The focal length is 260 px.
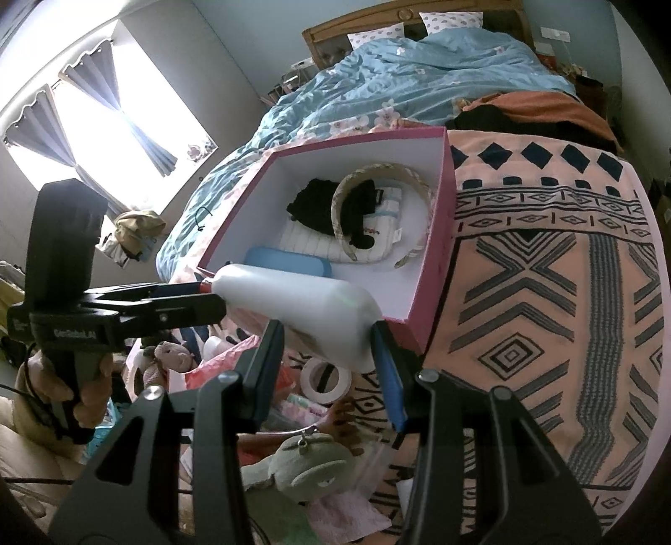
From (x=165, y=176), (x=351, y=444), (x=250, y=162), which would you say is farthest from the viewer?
(x=165, y=176)

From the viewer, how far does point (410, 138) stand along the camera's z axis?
27.5 centimetres

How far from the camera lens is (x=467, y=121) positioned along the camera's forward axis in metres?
0.465

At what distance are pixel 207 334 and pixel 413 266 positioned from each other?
33.7cm

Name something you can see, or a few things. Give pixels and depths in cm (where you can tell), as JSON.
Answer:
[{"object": "white bottle", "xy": [294, 310], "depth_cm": 12.4}, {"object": "window", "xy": [113, 138]}]

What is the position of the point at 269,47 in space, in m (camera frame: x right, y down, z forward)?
(-0.509, -1.990, 1.701)

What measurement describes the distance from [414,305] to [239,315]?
4.53 inches

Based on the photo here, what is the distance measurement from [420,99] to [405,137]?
501 mm

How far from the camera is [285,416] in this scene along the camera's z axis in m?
0.239

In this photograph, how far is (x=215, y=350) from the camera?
1.080ft

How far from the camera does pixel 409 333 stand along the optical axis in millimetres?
174

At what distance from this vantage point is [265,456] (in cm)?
20.5

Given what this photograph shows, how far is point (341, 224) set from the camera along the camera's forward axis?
32.8 centimetres

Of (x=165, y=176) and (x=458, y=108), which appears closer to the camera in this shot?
(x=458, y=108)

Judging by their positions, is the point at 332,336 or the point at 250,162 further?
the point at 250,162

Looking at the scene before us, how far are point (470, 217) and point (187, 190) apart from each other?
92.37 inches

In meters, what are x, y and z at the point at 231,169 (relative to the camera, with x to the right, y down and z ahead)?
(-0.431, -0.439, 1.074)

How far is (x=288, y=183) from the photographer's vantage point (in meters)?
0.441
